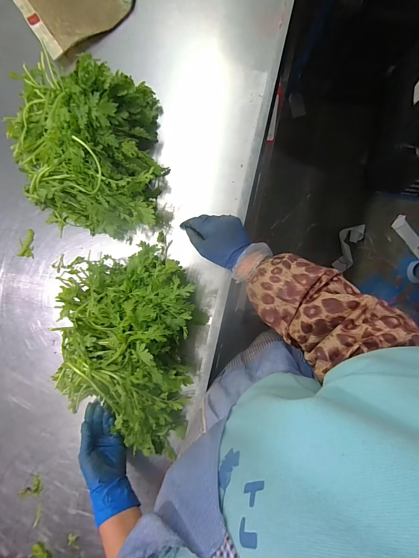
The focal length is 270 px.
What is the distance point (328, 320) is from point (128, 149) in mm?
392

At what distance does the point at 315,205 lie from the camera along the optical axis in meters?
1.282

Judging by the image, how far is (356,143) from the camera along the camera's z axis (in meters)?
1.186

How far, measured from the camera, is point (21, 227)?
22.67 inches

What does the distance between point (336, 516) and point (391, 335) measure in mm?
182

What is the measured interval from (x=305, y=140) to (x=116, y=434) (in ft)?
4.705

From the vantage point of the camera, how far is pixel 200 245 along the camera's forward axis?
452 mm

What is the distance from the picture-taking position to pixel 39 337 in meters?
0.549

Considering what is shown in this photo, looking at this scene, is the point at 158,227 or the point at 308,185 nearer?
the point at 158,227

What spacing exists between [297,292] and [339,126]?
1182 millimetres

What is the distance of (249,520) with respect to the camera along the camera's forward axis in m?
0.178

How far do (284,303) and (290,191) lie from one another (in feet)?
3.513

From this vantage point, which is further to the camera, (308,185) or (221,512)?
(308,185)

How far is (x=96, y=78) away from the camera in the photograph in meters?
0.432

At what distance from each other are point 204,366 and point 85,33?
0.721m

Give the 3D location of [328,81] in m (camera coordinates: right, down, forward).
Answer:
(0.498, -0.826, 1.129)

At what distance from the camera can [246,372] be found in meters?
0.435

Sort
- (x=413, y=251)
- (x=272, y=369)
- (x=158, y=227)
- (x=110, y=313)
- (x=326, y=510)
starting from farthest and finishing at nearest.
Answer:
(x=413, y=251)
(x=158, y=227)
(x=110, y=313)
(x=272, y=369)
(x=326, y=510)

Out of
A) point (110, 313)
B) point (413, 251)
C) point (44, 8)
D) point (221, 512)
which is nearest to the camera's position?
point (221, 512)

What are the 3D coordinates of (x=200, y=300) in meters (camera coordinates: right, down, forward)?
(-0.017, 0.040, 0.500)

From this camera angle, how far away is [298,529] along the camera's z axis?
151mm

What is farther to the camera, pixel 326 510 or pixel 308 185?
pixel 308 185

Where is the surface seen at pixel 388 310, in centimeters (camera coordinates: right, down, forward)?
(21.3, 3.8, 32.2)
